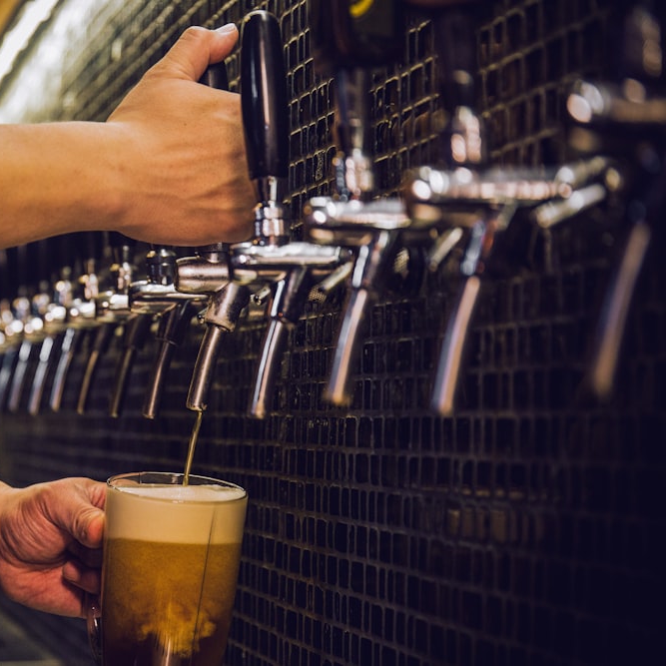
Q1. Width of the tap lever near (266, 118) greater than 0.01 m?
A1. Yes

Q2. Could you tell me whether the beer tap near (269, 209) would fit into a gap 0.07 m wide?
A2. Yes

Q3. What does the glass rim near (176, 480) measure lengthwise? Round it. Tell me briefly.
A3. Somewhere around 0.09 m.

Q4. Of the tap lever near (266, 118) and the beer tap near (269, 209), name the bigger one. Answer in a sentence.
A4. It'd be the beer tap.

